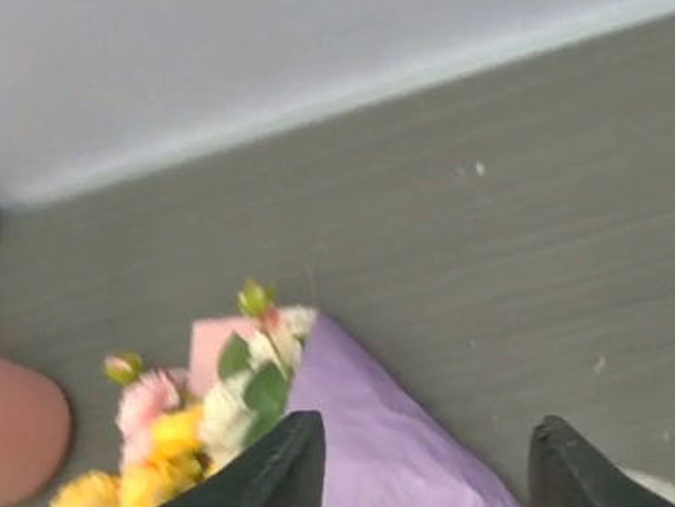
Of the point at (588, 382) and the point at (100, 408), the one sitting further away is the point at (100, 408).
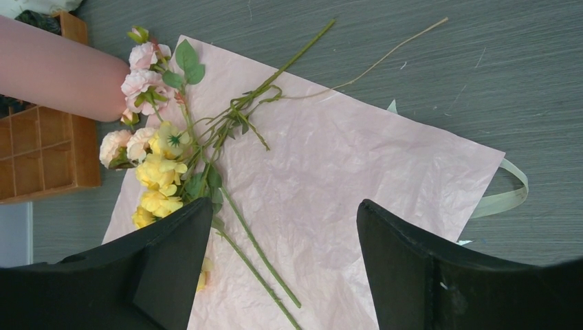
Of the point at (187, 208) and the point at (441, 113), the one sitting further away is the point at (441, 113).
